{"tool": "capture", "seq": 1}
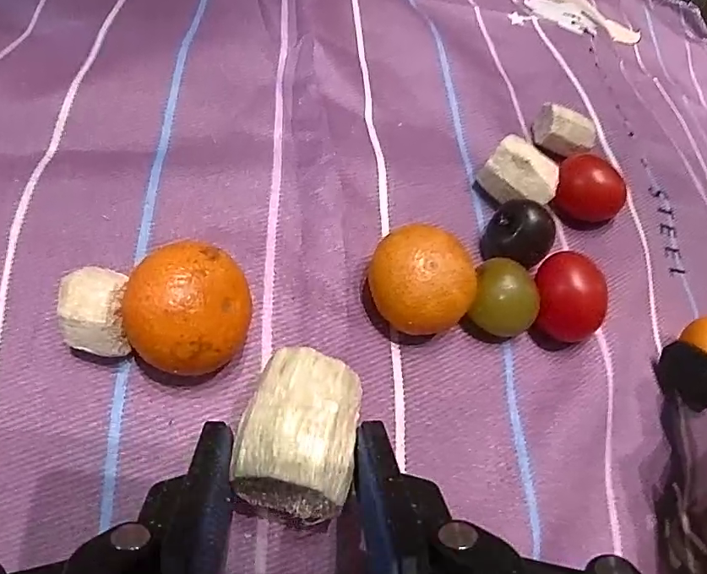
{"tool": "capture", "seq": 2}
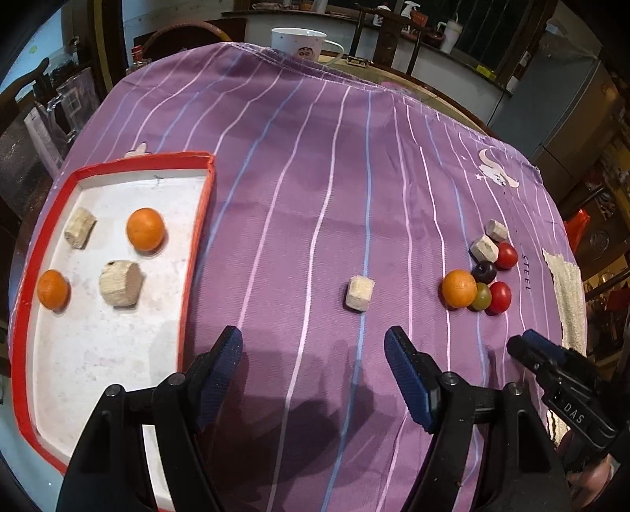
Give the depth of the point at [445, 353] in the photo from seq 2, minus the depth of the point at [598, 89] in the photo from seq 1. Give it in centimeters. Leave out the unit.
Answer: -10.7
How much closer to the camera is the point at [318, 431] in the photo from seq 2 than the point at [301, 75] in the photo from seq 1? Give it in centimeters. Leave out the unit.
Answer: 8.0
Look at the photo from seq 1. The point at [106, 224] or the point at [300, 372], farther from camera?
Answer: point at [106, 224]
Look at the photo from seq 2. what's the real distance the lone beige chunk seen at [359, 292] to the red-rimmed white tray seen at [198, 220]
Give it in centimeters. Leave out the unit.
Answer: 13.0
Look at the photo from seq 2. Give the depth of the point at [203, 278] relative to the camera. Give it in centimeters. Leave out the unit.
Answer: 17.2
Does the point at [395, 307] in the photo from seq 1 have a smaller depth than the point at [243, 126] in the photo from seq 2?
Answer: Yes
